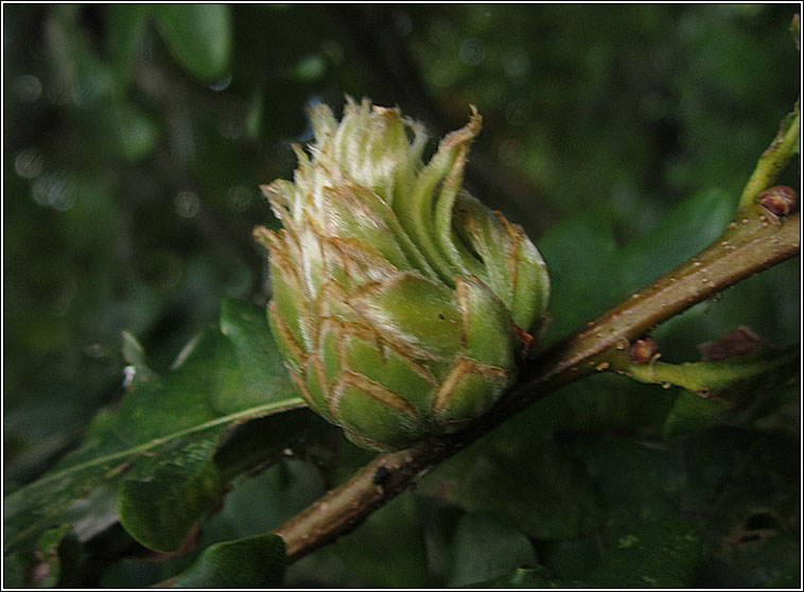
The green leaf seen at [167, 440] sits 3.0 inches from the camera.
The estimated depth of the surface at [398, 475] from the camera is 2.6 inches.
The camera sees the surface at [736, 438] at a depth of 3.2 inches.
